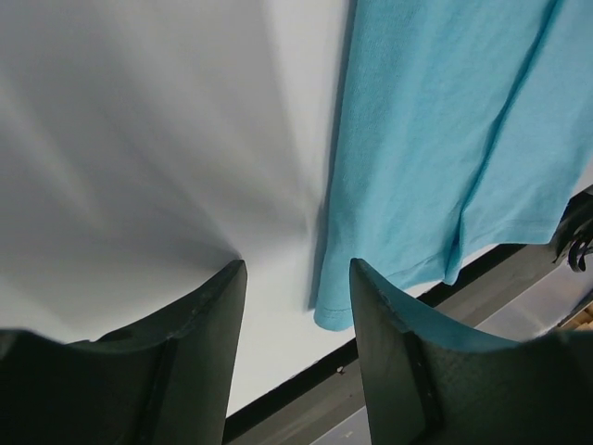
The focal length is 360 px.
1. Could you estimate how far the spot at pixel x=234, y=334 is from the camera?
Approx. 12.9 centimeters.
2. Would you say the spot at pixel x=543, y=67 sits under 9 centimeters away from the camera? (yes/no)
No.
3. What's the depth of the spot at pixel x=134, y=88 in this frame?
Approx. 8.7 centimeters.
